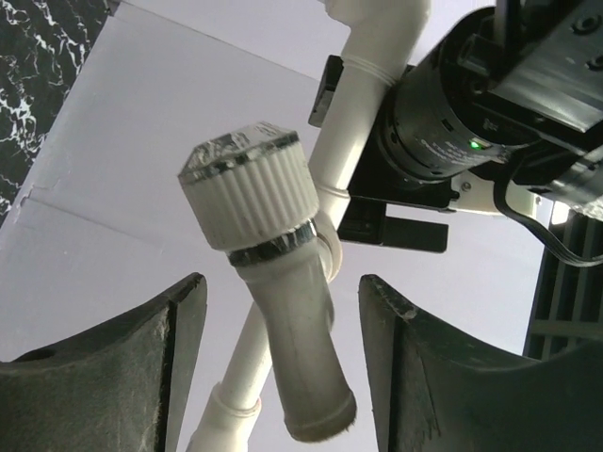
**Question:** From the camera's point of view, is pixel 491,108 more than 40 centimetres away? Return a boolean.
**Answer:** False

**Question:** How far does pixel 594,432 lie from the point of view of this shot, in cm? Round it.
**Answer:** About 3 centimetres.

**Question:** dist pixel 594,432 to pixel 57,160, in cm? Round it.
**Answer:** About 79 centimetres.

**Question:** distance from camera to pixel 312,351, in cm? Round it.
**Answer:** About 11 centimetres.

